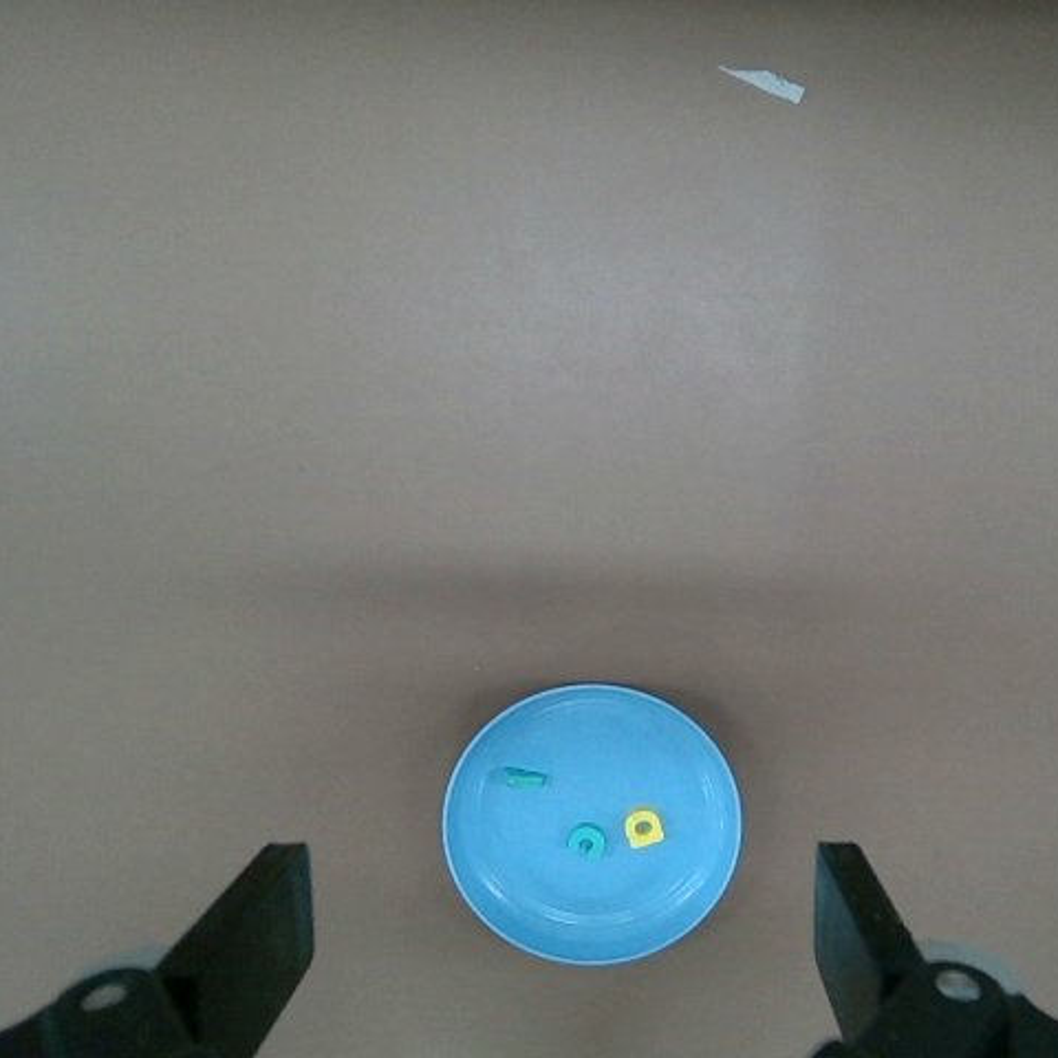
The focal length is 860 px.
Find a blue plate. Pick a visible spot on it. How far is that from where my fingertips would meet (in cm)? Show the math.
Where the fingertips would meet: pixel (565, 861), depth ≈ 16.4 cm
Blue plate: pixel (576, 880), depth ≈ 58.8 cm
Ahead = object depth − fingertip depth = 58.8 − 16.4 = 42.4 cm
Right of the fingertips ≈ -1.9 cm
Down from the fingertips ≈ 17.4 cm
Straight-line distance = √(ahead² + right² + down²) = √(42.4² + (-1.9)² + 17.4²) = 45.9 cm
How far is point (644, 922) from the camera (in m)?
0.583
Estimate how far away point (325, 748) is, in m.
0.582
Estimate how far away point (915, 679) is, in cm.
57.8
